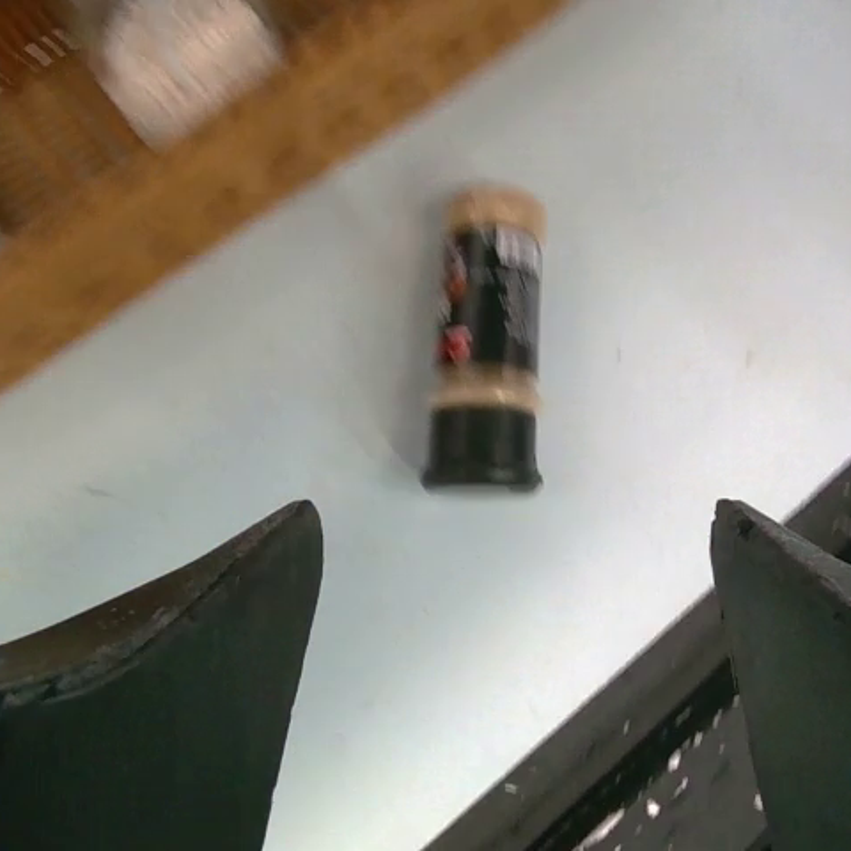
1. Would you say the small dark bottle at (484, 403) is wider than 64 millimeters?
no
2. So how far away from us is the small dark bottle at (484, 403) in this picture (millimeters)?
Looks like 252 millimeters.
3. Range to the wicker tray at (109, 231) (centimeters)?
23.8 centimeters or so.
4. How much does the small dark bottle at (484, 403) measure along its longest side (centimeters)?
10.3 centimeters end to end.
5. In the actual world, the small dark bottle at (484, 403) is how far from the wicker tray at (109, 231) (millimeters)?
About 130 millimeters, straight-line.
